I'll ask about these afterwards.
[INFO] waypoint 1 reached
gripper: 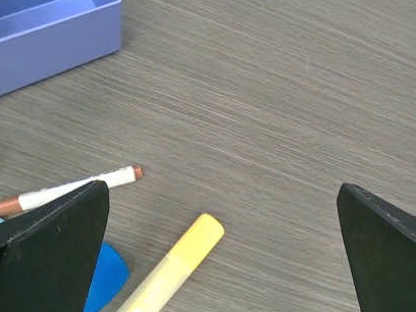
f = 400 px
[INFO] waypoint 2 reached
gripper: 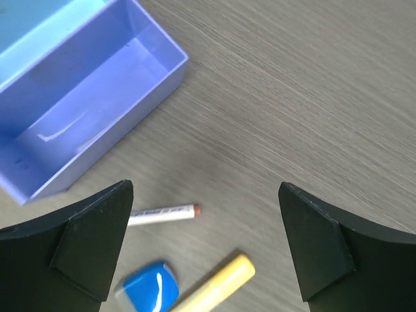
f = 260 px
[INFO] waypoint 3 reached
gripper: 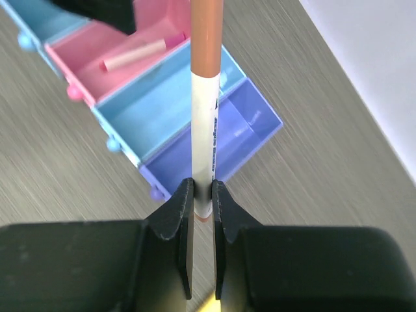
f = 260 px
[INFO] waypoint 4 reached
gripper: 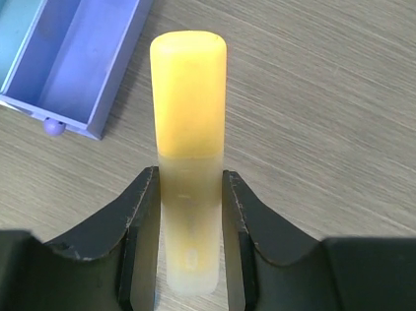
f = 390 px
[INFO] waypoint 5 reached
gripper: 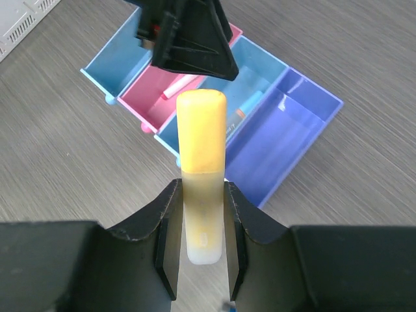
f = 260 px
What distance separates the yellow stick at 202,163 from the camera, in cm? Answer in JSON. {"estimate_cm": 12.4}
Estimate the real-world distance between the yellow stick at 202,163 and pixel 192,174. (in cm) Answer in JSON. {"estimate_cm": 0.9}
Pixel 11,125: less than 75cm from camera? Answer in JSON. {"estimate": true}
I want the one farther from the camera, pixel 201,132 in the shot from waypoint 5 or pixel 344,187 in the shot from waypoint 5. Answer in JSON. {"estimate": "pixel 344,187 in the shot from waypoint 5"}
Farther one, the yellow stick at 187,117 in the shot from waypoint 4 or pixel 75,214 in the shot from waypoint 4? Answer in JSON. {"estimate": "pixel 75,214 in the shot from waypoint 4"}
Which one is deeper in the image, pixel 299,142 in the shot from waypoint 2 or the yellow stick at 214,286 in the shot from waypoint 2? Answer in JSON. {"estimate": "pixel 299,142 in the shot from waypoint 2"}
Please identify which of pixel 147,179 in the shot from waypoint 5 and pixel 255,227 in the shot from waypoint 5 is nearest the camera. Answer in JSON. {"estimate": "pixel 255,227 in the shot from waypoint 5"}
